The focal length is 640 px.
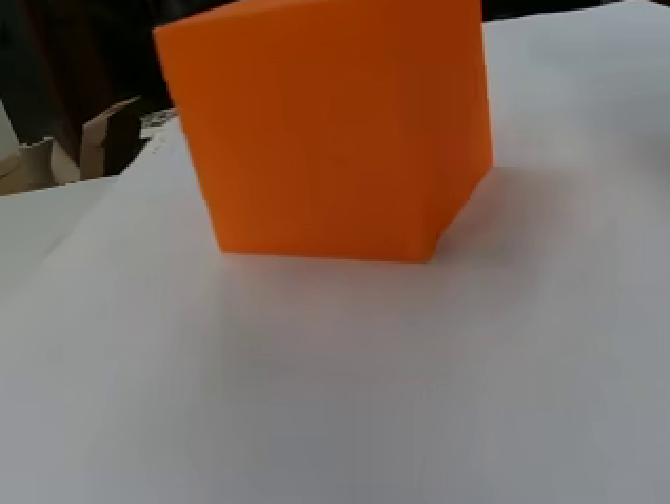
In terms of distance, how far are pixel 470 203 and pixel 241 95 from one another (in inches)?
2.24

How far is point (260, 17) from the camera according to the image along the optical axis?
105 mm

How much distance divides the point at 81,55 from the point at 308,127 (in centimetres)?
402.4

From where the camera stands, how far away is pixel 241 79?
0.373 ft

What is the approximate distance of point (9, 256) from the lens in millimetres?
481

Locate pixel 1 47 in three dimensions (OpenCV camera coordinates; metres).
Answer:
(-1.771, -1.087, 3.422)

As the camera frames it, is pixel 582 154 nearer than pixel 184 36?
No

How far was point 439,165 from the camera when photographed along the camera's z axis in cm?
12.2

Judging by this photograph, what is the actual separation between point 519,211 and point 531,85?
0.292 ft

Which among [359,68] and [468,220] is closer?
[359,68]

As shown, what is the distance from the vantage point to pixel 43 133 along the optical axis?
11.964 ft

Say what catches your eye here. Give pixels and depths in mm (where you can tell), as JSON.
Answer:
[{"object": "paper", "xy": [367, 399]}, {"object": "cube", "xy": [336, 125], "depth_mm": 110}]

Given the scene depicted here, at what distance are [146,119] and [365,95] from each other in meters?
1.84

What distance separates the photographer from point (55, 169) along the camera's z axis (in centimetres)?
153.3

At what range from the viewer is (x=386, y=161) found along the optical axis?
11.0 cm

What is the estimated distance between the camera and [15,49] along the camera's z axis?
134.54 inches

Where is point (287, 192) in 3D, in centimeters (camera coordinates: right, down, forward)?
(-0.9, -1.2, 12.4)

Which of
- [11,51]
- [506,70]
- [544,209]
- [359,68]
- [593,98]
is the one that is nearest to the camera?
[359,68]
